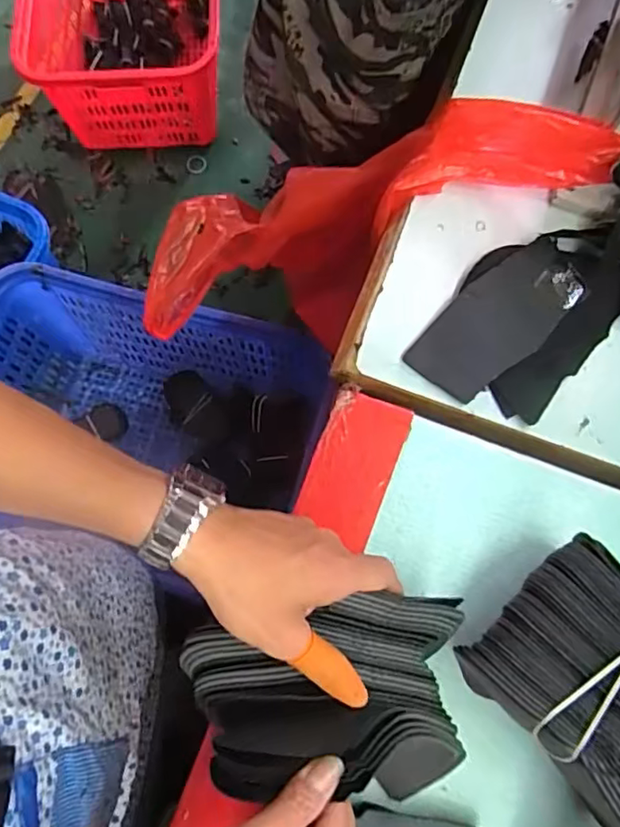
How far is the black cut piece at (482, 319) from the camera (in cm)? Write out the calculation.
Edges: (556, 240), (435, 386)
Actual span ≈ 15.5 cm
Span in the image = √((556 − 435)² + (386 − 240)²) = 190 px
Focal length ≈ 600 px
Distance from the camera = focal length × actual span / span in the image = 600 × 15.5 / 190 = 48.9 cm
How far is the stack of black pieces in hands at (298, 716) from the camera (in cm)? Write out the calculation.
Edges: (194, 697), (440, 697)
Actual span ≈ 15.2 cm
Span in the image = 440 − 194 = 246 px
Distance from the camera = focal length × actual span / span in the image = 600 × 15.2 / 246 = 37.1 cm
